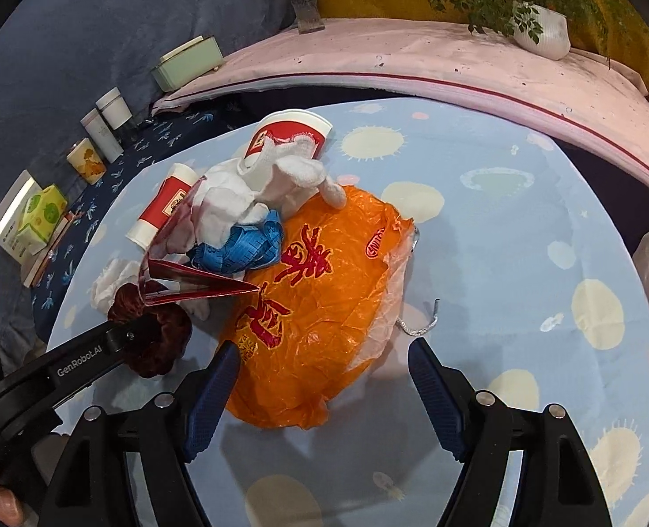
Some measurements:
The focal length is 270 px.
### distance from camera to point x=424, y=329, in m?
0.138 m.

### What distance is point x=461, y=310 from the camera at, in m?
0.138 m.

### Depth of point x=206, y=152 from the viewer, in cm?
34.0 cm.

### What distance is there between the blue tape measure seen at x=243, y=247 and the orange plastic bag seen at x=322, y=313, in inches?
2.1 in.

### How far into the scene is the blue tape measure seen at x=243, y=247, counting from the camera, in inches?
5.3 in.

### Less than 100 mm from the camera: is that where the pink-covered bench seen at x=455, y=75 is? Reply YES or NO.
NO.

